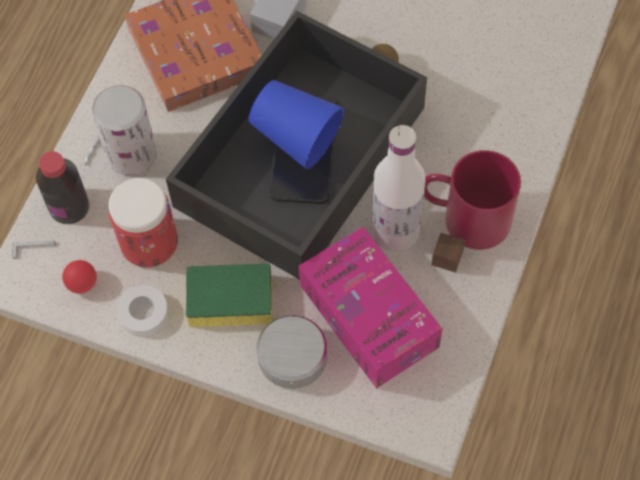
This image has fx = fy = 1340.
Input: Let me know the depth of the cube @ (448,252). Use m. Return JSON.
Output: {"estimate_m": 1.65}
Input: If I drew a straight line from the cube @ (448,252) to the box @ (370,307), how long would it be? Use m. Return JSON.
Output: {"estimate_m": 0.13}
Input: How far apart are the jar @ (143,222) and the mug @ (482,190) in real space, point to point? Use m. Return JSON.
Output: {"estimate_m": 0.44}
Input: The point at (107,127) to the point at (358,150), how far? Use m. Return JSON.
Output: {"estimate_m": 0.33}
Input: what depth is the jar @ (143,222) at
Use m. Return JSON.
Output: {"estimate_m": 1.59}
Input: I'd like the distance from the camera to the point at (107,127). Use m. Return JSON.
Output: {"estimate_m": 1.64}
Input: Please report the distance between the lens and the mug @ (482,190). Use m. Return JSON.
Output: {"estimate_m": 1.72}
